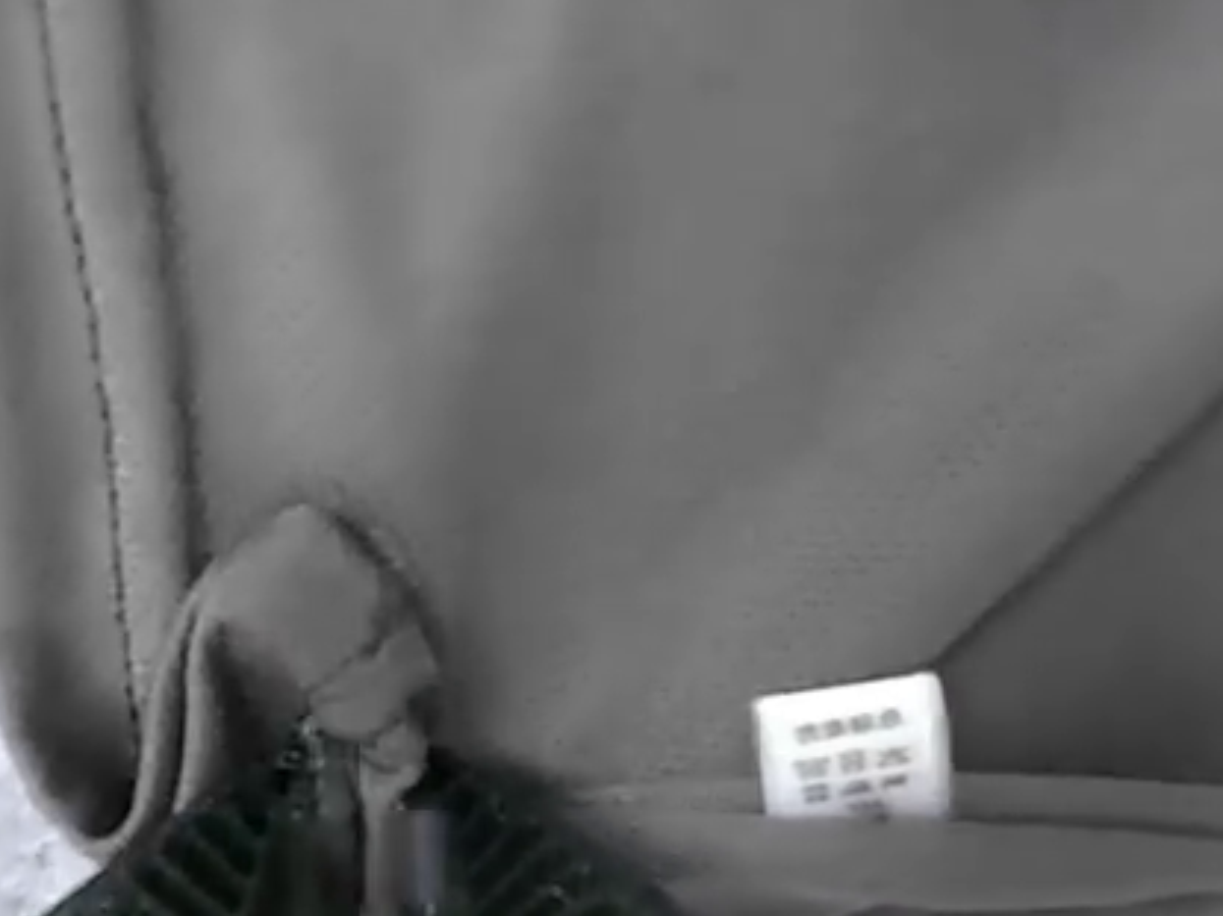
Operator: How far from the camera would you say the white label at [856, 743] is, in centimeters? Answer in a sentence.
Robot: In this image, the depth of the white label at [856, 743] is roughly 11.9 cm.
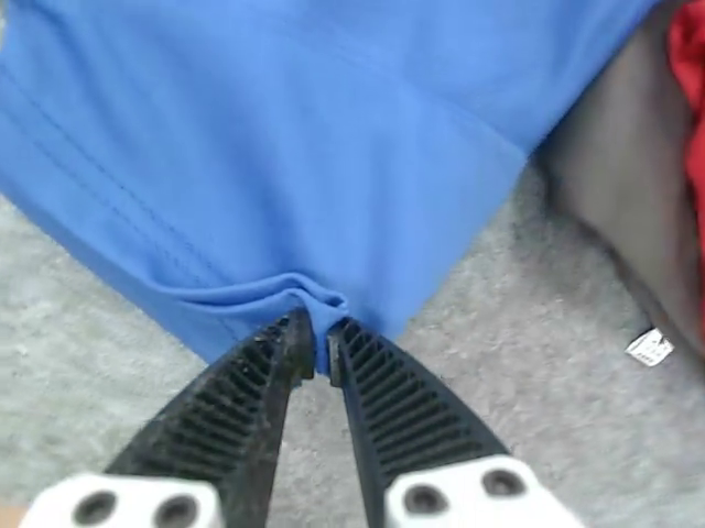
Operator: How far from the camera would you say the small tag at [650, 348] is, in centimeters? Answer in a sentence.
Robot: In this image, the depth of the small tag at [650, 348] is roughly 19.7 cm.
